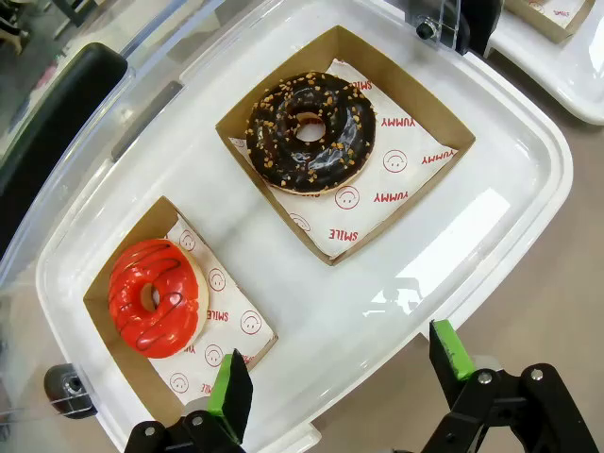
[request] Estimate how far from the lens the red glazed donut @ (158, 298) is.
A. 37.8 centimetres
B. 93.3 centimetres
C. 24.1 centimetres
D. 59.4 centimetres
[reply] C
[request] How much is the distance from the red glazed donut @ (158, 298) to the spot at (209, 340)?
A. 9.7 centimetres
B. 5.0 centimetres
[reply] B
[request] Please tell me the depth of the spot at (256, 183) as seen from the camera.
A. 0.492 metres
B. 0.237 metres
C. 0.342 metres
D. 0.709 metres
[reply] B
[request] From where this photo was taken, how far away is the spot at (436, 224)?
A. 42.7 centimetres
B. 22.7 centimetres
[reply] B
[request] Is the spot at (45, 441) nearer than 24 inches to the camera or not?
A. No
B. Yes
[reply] B
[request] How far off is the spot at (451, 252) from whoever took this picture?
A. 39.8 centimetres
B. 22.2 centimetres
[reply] B
